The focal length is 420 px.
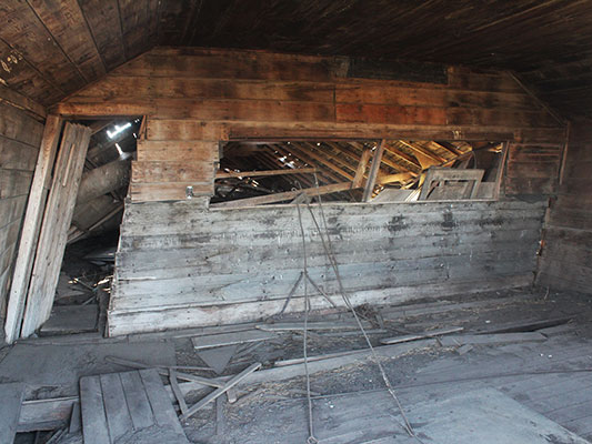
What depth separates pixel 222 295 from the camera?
4.02 metres

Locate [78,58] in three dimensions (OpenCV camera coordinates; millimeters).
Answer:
(-1349, -1015, 2577)

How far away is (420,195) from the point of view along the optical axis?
472 cm

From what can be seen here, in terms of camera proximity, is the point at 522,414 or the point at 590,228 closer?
the point at 522,414

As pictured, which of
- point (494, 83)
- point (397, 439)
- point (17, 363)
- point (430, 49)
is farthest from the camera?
point (494, 83)

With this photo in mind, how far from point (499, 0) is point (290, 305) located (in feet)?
10.1

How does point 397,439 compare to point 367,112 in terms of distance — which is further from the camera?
point 367,112

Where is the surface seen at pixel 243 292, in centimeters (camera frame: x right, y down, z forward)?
(-51, 69, 409)

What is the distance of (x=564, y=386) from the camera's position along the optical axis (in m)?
3.20

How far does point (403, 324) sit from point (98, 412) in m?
2.87

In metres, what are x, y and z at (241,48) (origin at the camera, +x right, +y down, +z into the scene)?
(-0.50, -1.58, 3.82)

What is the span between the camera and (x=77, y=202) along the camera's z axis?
14.0 feet

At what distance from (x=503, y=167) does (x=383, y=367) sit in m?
3.03

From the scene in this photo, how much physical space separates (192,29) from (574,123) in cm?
466

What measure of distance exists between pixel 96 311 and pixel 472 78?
15.5ft

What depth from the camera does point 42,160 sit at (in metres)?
3.25

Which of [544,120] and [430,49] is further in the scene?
[544,120]

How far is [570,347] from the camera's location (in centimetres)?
387

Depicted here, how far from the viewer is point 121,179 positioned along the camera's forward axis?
4.41 metres

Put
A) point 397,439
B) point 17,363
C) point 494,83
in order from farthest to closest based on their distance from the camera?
1. point 494,83
2. point 17,363
3. point 397,439

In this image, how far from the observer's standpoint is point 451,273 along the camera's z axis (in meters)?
4.96

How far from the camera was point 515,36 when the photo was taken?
11.4 feet

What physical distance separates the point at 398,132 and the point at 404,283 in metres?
1.67
